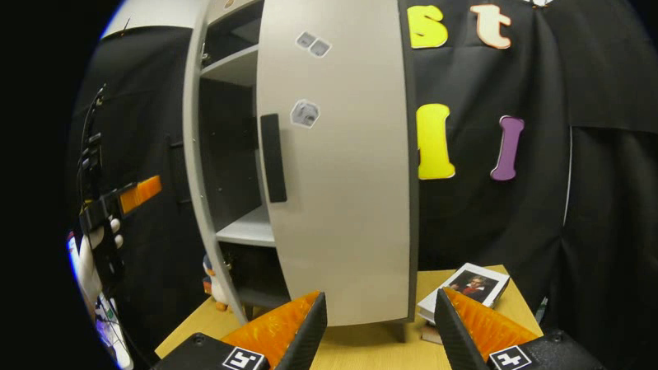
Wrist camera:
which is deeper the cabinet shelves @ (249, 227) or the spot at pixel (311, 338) cabinet shelves @ (249, 227)
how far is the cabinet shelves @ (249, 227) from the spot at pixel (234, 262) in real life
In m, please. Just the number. 0.132
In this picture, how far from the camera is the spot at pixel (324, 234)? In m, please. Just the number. 0.419
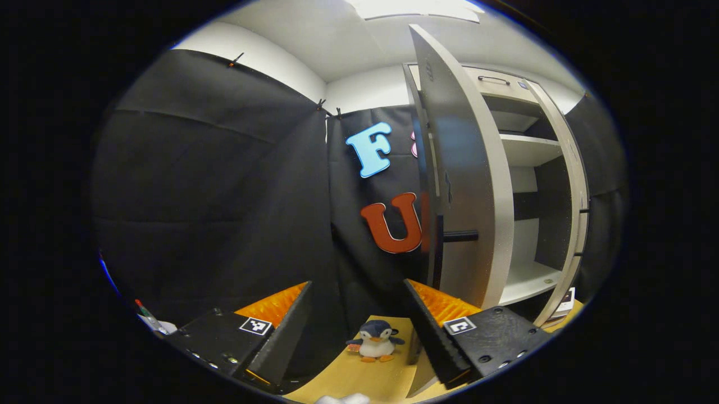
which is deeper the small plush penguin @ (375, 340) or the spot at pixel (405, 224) spot at pixel (405, 224)
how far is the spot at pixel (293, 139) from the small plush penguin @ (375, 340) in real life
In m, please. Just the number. 1.015
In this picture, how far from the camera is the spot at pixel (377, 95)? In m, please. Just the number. 1.249
